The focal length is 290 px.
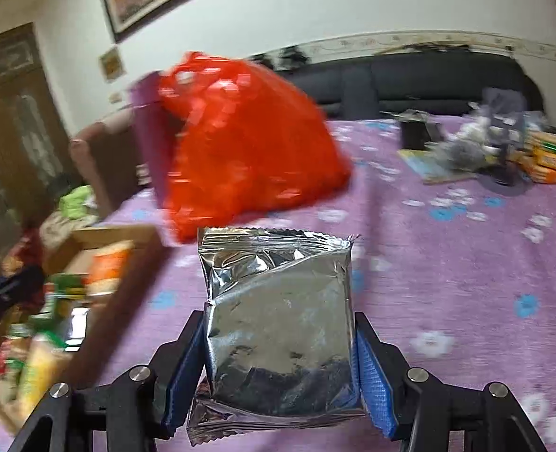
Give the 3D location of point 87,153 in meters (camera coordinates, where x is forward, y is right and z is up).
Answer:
(1.139, -0.906, 0.358)

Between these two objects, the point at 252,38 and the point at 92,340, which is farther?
the point at 252,38

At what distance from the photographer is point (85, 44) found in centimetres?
189.1

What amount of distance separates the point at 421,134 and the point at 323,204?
220 mm

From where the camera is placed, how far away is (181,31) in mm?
1626

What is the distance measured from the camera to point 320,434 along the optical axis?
141 millimetres

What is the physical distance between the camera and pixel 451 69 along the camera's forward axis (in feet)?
3.497

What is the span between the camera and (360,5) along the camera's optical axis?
119.2 centimetres

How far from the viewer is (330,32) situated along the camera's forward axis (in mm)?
1359

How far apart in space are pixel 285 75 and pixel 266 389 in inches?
64.25

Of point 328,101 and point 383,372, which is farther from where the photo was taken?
point 328,101

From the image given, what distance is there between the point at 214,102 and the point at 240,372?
310 mm

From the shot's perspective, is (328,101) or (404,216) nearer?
(404,216)

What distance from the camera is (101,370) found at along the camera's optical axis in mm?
213

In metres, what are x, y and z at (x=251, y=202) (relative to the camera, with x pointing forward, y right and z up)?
(0.357, -0.033, 0.029)

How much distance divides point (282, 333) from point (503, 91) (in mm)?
394

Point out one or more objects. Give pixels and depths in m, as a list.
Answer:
- silver foil packet (281, 326): 0.102 m
- purple flowered tablecloth (470, 269): 0.212 m
- box (125, 241): 0.362 m

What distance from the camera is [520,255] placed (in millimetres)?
200
